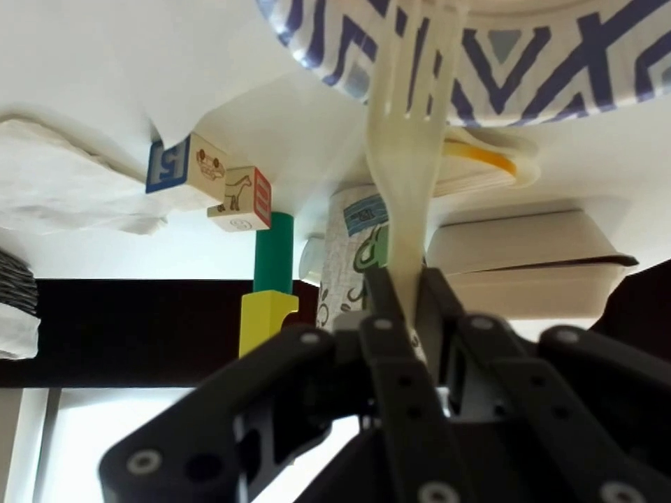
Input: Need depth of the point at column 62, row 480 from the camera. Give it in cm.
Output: 117.7 cm
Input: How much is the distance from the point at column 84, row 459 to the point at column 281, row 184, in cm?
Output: 116.1 cm
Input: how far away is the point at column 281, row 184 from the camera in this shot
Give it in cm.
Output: 33.1 cm
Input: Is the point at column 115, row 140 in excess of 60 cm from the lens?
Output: No
